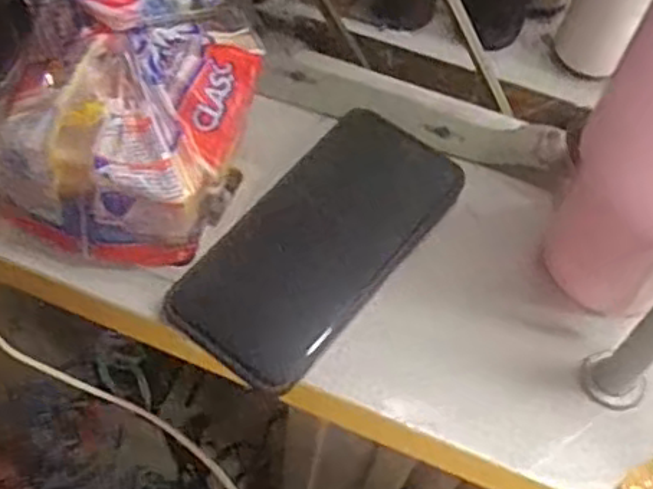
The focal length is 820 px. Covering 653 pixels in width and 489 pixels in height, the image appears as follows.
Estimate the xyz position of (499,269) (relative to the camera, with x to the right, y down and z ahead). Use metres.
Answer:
(0.092, 0.013, 0.438)

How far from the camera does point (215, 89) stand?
0.387m

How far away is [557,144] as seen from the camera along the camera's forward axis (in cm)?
45.7

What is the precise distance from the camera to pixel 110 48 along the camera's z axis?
36.9 cm

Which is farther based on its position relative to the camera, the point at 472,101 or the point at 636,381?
the point at 472,101

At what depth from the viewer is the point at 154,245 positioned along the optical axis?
40.8 centimetres

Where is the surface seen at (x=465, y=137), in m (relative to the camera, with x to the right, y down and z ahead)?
(0.081, -0.062, 0.477)

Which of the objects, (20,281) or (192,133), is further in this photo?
(20,281)

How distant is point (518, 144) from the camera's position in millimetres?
466

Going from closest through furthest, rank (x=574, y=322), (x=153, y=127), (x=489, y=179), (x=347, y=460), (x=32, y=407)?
(x=153, y=127)
(x=574, y=322)
(x=489, y=179)
(x=347, y=460)
(x=32, y=407)

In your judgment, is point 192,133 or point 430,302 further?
point 430,302

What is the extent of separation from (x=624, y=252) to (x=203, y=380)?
72.2 cm

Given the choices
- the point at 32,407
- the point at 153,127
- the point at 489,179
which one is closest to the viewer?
the point at 153,127

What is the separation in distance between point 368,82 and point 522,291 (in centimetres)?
15.4

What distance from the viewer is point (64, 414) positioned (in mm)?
1090

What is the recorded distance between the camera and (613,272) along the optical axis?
389 millimetres

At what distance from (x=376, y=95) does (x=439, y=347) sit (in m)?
0.156

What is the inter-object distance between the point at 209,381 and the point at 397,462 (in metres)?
0.351

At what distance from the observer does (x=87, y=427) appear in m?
1.083

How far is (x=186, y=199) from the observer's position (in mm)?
377

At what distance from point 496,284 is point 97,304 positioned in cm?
21.0

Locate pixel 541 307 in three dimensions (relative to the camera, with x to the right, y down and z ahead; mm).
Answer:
(112, 33, 428)

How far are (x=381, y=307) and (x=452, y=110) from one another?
0.457 feet
